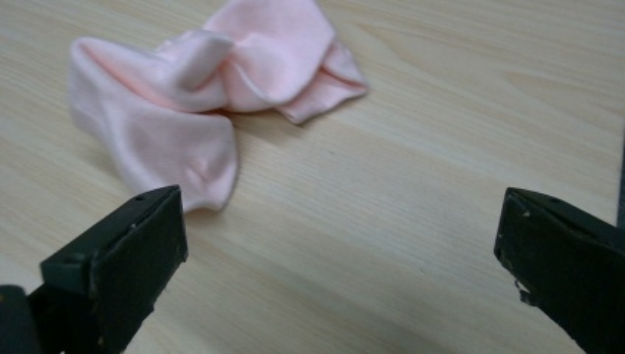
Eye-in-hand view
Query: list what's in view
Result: A crumpled pink cloth on a wood-grain table, with black gripper fingers at the left and right edges.
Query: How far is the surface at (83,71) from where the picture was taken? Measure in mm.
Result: About 127 mm.
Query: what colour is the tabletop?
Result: light wood / beige
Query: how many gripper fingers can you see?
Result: two
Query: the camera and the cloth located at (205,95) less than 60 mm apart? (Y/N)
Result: N.
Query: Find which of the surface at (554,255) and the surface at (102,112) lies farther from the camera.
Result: The surface at (102,112).
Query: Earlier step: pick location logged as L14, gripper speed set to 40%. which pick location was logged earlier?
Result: L14
